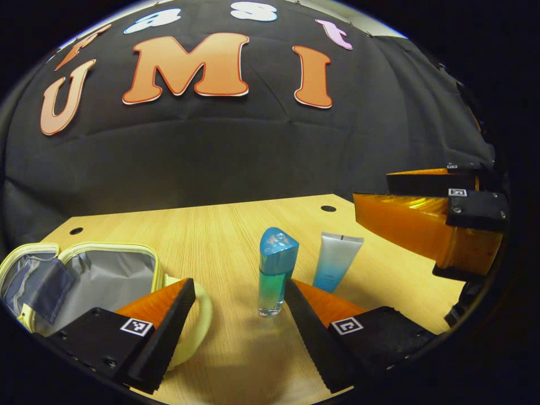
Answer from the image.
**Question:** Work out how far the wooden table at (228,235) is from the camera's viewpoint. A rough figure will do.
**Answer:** 45 cm

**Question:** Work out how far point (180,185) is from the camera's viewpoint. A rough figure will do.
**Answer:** 55 cm

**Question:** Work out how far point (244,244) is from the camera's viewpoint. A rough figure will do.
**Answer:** 41 cm

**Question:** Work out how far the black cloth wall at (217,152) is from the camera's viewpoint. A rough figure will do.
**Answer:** 53 cm

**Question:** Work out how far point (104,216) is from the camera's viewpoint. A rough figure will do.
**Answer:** 47 cm

